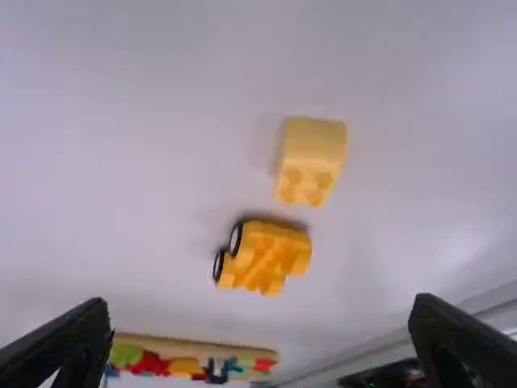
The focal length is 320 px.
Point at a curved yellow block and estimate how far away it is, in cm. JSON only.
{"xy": [313, 149], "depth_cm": 16.9}
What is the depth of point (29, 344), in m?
0.066
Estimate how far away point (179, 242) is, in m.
0.283
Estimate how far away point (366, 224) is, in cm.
25.2
